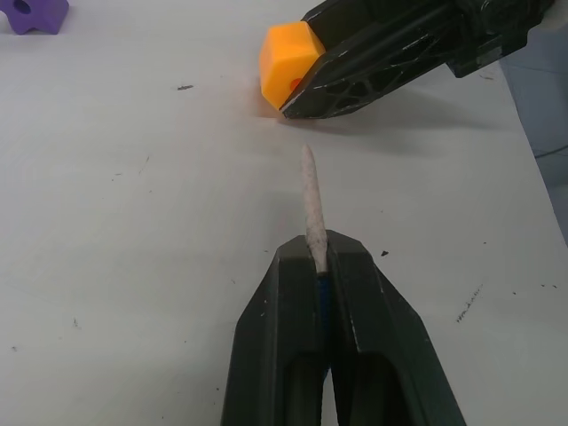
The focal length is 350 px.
Which way along the image's horizontal axis does the yellow-orange block located at 293,48 need to go to meet the purple block located at 44,15? Reply with left or right.
Answer:
left
For grasp planning: is the width of the yellow-orange block located at 293,48 less than 2 inches?
Answer:
yes
